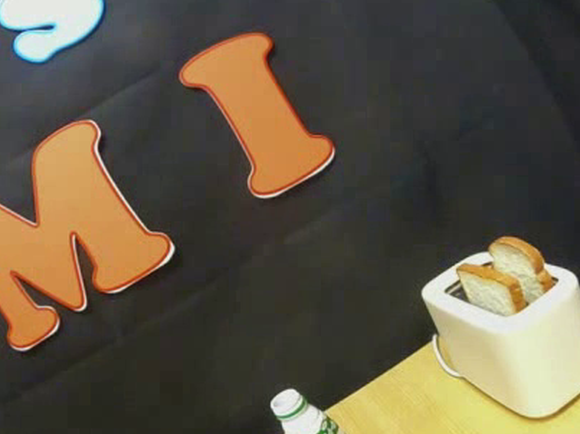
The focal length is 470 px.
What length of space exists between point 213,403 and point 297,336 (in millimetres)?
205

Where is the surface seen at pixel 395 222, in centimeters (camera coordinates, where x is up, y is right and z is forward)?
(-0.8, 18.6, 80.9)

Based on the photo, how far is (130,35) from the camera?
730mm

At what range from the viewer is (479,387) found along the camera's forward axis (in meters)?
0.496

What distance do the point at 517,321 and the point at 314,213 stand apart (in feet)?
1.451

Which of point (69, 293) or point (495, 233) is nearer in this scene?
point (69, 293)

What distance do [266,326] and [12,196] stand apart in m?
0.517

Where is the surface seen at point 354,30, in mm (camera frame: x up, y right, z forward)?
(398, 116, 800)

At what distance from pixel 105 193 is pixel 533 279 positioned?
2.080 feet

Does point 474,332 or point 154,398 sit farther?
point 154,398

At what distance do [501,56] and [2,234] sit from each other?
3.401 feet

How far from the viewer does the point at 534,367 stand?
0.387 metres

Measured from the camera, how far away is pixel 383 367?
0.808 metres

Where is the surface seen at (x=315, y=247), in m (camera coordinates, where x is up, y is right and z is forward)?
(-0.059, 0.044, 0.782)

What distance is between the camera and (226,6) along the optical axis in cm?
76.4

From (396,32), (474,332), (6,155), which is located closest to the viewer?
(474,332)

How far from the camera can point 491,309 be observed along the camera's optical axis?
1.515ft

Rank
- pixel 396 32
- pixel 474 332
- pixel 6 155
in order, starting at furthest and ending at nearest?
pixel 396 32
pixel 6 155
pixel 474 332

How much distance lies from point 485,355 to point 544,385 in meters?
0.077

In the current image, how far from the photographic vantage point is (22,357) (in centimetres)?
71.1

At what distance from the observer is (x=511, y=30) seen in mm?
866

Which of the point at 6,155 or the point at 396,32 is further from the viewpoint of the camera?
the point at 396,32

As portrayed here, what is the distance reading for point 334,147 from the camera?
78.8 centimetres
